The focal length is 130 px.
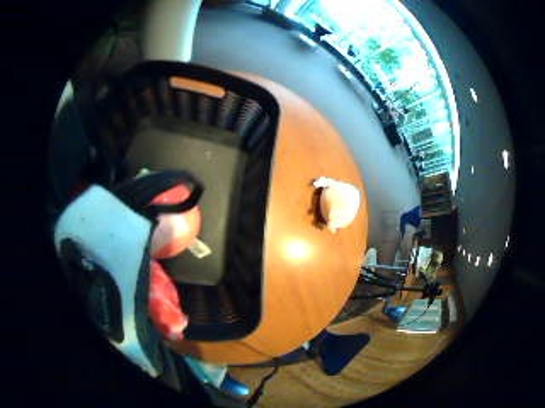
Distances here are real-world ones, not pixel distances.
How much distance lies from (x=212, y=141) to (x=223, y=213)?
0.170 meters

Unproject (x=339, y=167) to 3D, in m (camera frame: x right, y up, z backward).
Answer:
(0.239, 0.110, -0.452)

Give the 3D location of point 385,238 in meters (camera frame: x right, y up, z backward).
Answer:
(2.128, -0.836, -1.939)

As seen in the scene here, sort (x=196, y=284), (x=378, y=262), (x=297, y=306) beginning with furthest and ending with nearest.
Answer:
(x=378, y=262)
(x=297, y=306)
(x=196, y=284)

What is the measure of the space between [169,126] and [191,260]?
30.6cm

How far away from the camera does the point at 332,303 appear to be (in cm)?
35.5

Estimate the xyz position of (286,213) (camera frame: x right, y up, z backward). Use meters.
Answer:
(0.026, -0.043, -0.321)

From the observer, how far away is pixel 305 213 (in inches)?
13.71

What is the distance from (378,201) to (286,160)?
2.364m

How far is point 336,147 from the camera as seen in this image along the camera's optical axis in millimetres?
464

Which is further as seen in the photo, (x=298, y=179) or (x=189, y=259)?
(x=298, y=179)

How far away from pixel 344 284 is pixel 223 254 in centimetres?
45.7

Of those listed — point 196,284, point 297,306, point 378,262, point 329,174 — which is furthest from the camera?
point 378,262

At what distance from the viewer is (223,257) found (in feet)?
0.799

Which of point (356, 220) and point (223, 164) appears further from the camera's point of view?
point (356, 220)

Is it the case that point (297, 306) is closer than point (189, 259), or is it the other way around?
point (189, 259)

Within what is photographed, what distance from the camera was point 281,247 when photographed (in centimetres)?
30.1

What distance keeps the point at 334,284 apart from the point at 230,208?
42.5cm

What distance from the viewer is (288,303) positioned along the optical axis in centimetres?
28.4

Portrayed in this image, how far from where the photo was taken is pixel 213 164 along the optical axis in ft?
0.872

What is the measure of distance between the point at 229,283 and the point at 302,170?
1.115 feet

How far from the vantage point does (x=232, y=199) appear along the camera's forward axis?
274 mm

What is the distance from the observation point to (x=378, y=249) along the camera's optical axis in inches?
72.77
